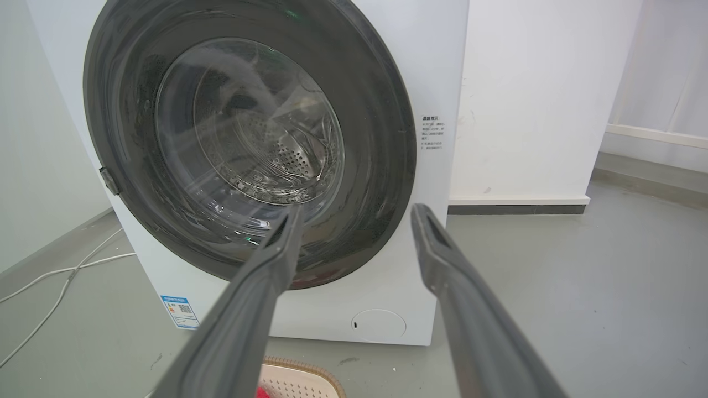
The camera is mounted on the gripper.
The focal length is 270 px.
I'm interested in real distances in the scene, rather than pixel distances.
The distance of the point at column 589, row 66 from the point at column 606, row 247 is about 22 in.
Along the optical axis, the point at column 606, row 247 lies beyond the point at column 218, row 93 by 16 in.
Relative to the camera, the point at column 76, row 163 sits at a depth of 44 in.
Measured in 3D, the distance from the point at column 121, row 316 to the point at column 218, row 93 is 29 in.
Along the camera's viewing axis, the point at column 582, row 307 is 26 in out.
